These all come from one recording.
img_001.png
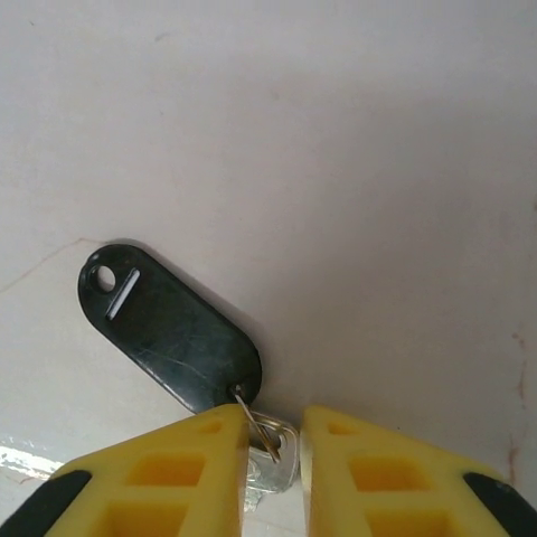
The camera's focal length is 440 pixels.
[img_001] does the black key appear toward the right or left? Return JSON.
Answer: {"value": "left"}
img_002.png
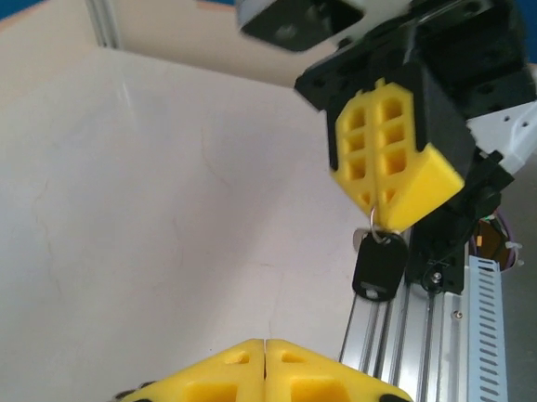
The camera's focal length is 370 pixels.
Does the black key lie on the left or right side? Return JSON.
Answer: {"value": "right"}
